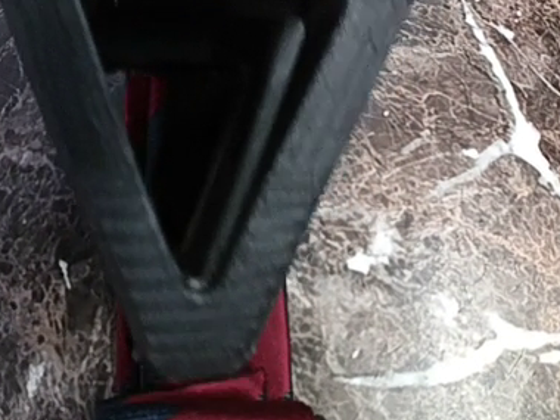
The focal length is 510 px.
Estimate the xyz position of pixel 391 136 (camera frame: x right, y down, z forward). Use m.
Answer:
(0.035, -0.022, 0.154)

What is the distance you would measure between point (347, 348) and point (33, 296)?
0.082 m

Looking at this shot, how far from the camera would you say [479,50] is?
17.8 cm

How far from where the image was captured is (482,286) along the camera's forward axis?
132 mm

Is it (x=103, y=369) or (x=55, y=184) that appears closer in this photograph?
(x=103, y=369)

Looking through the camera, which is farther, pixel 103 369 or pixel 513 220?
pixel 513 220

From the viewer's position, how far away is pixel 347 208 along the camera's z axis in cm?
14.1

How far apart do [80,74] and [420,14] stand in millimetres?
164

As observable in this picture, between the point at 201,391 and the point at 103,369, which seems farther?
the point at 103,369

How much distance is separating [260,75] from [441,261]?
83mm

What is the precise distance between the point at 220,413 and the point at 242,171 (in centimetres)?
3.7

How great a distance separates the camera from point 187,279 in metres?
0.077

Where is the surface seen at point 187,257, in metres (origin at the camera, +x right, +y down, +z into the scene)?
(-0.015, 0.008, 0.080)

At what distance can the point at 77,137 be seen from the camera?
0.061 metres

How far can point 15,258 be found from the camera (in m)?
0.125

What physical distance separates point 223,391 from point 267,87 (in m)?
0.050

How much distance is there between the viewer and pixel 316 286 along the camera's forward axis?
0.129m

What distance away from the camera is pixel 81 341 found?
0.382ft

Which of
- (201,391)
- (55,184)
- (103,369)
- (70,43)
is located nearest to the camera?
(70,43)

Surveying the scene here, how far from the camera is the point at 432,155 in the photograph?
152mm

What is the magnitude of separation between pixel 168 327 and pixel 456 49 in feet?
0.506

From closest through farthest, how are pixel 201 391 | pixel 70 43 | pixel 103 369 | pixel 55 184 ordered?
pixel 70 43
pixel 201 391
pixel 103 369
pixel 55 184

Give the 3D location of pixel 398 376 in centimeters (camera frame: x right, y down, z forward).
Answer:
(3.0, 4.1, 11.9)
